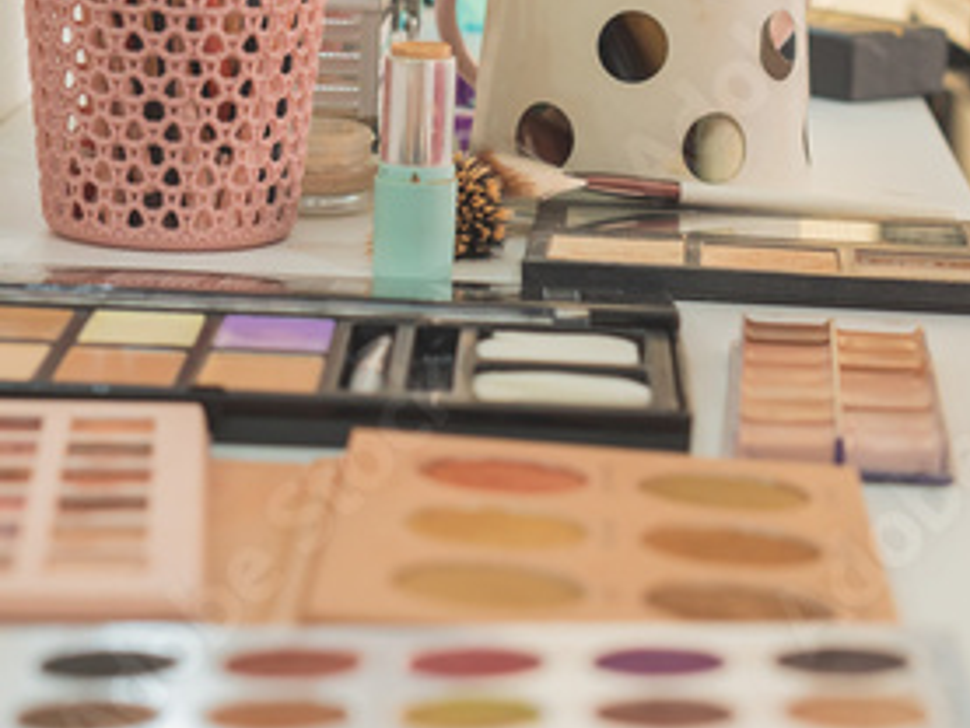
How far away does the pink mesh brush holder seen at (173, 47) sit from the point where this was shot?
=> Its depth is about 121.4 cm.
How far away does the black compact case seen at (765, 257) sit from the point where this was shot?
=> Its depth is about 122.1 cm.
How far away does the makeup brush seen at (684, 194) sit from the point where this was shot?
=> Its depth is about 127.8 cm.
